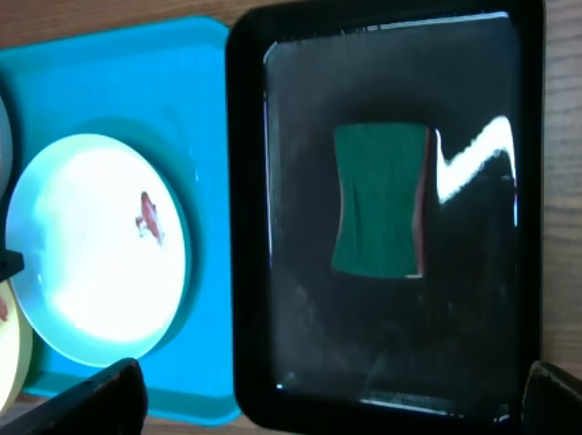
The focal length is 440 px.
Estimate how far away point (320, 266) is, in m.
0.31
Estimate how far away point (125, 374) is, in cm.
8.7
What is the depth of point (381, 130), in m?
0.26
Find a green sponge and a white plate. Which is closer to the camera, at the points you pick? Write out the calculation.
Green sponge: pixel (380, 149), depth ≈ 26.3 cm
White plate: pixel (99, 283), depth ≈ 37.2 cm
Comparison: 26.3 < 37.2
Closer: green sponge
